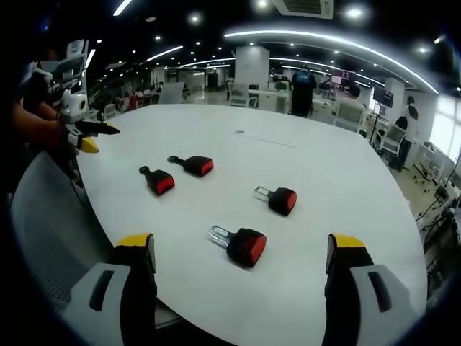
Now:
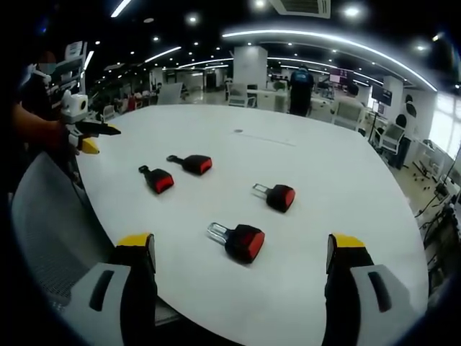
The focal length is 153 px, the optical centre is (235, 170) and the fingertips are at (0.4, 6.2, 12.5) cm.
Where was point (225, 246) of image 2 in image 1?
[226, 250]
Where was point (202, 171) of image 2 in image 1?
[204, 172]
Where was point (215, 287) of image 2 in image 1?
[216, 290]
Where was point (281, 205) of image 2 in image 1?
[283, 208]
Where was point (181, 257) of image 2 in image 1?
[183, 260]
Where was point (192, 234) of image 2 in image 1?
[193, 236]
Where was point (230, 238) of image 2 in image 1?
[231, 242]
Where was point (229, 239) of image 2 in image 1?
[231, 243]
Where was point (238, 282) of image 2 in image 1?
[239, 286]
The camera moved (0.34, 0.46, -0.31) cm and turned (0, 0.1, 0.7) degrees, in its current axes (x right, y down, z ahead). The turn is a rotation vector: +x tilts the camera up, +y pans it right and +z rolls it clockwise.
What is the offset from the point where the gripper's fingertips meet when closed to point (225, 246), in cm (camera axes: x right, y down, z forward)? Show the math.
In image 1: (226, 250)
Lens distortion: small
With the camera's turn undone = (226, 250) rotated by (0, -0.1, -0.7) degrees = (227, 250)
Parallax in y = 250 − 246 = 4 px, too small to triangulate
Depth by eye ≈ 20.2 cm
Right of the camera ≈ -1.5 cm
Down from the camera ≈ 11.1 cm
From the fingertips = (right, down, depth) − fingertips = (-1.5, 11.1, 20.2) − (0.4, 6.2, 12.5) = (-1.9, 4.9, 7.7) cm
Between the fingers? no
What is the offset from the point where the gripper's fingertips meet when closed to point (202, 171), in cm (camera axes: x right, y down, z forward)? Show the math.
In image 1: (204, 172)
Lens distortion: small
With the camera's turn undone = (204, 172) rotated by (0, -0.1, -0.7) degrees = (204, 172)
Parallax in x = 204 − 202 = 2 px, too small to triangulate
Depth by eye ≈ 37.4 cm
Right of the camera = (x − centre x) × depth ÷ focal length = (202 − 235) × 37.4 ÷ 153 = -8.1 cm
Down from the camera = (y − centre y) × depth ÷ focal length = (171 − 170) × 37.4 ÷ 153 = 0.2 cm
From the fingertips = (right, down, depth) − fingertips = (-8.1, 0.2, 37.4) − (0.4, 6.2, 12.5) = (-8.5, -6.0, 24.9) cm
Between the fingers? no
